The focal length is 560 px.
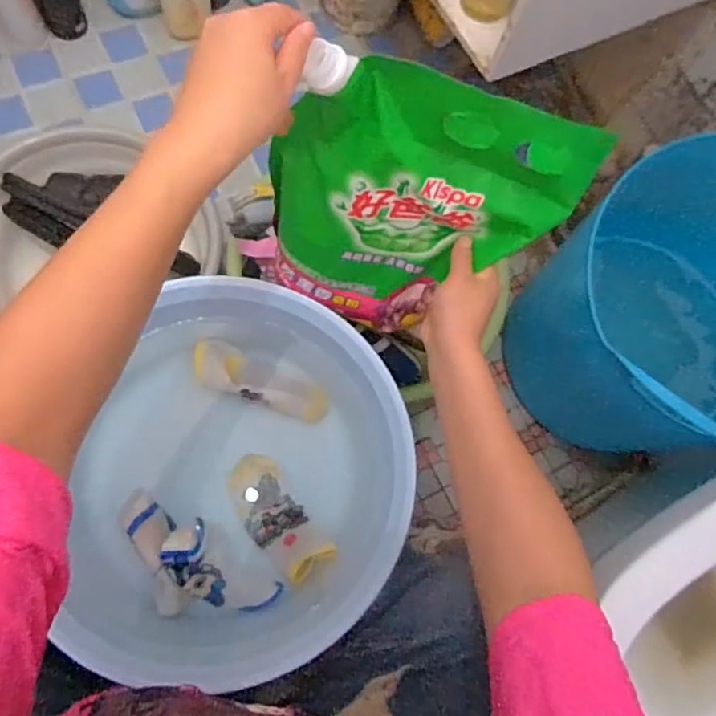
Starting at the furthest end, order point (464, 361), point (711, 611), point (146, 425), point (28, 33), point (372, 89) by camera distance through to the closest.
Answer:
point (28, 33) → point (711, 611) → point (146, 425) → point (464, 361) → point (372, 89)

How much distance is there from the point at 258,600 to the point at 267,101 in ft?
1.643

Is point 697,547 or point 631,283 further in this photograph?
point 631,283

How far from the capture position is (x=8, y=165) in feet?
2.584

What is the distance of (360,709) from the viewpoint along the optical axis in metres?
0.468

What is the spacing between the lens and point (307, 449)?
68.9 centimetres

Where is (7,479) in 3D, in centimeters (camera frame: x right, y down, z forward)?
(-16.1, 5.6, 25.7)

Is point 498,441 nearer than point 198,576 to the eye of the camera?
Yes

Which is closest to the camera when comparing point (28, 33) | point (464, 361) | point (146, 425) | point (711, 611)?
point (464, 361)

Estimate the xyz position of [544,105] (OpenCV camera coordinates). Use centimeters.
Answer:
(38.8, -52.5, 116.9)

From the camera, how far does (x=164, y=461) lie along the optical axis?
669mm

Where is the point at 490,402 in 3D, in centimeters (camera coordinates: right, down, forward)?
(10.6, 3.6, 45.1)

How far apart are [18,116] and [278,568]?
89.6 cm

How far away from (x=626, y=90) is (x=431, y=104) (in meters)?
0.828

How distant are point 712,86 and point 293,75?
0.871 metres

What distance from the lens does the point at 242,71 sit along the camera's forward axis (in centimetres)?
32.3

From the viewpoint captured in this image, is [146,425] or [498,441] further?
[146,425]

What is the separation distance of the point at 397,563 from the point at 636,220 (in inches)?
30.47

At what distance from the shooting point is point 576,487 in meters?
0.968

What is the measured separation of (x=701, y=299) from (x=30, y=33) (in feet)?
4.048

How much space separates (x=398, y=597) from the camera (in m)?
0.529

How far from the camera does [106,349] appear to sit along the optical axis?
30.1cm

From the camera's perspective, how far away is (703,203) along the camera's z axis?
935 mm
